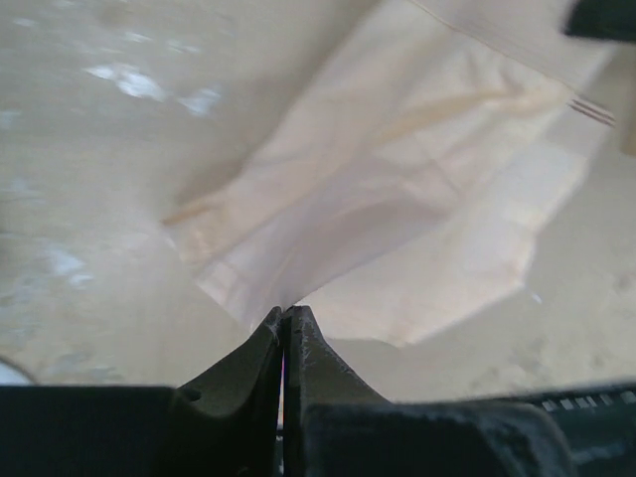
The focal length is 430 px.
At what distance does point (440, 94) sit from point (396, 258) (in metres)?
0.114

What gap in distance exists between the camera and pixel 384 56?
0.253 metres

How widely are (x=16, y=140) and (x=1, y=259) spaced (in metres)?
0.076

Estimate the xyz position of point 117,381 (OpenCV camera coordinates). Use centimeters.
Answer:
(-14.5, 10.3, 30.5)

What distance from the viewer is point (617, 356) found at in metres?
0.390

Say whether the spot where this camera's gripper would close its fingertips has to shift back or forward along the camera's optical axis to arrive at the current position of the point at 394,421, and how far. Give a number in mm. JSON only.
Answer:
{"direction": "back", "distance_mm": 115}

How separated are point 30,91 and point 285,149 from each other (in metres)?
0.143

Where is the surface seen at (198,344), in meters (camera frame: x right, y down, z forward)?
(-0.086, 0.076, 0.306)

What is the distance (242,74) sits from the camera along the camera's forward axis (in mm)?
247

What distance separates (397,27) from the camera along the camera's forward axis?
24.8 cm

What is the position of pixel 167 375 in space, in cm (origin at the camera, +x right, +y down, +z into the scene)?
(-11.1, 10.0, 31.1)

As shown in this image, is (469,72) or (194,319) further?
(194,319)

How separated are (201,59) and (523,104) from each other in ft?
0.656

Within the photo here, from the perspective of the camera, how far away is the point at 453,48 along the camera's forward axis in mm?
255

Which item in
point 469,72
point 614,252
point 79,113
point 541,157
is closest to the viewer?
point 79,113

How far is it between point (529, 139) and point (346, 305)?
0.557 ft

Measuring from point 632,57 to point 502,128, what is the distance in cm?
10.6

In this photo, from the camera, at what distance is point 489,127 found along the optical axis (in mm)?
274

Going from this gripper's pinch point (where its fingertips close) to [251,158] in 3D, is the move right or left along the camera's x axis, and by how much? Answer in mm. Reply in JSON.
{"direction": "left", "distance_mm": 33}

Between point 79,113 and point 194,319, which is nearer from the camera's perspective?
point 79,113

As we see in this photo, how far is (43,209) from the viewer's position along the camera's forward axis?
0.254 meters

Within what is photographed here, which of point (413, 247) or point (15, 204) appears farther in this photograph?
point (413, 247)

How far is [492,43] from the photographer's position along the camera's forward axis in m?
0.257

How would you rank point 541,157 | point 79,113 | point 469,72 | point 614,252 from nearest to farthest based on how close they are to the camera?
point 79,113 → point 469,72 → point 541,157 → point 614,252

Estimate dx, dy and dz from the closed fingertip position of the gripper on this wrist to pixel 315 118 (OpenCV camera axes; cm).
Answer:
(0.7, -9.9, 11.2)

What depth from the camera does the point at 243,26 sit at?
23.8 cm

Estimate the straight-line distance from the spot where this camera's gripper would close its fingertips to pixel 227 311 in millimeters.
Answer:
164
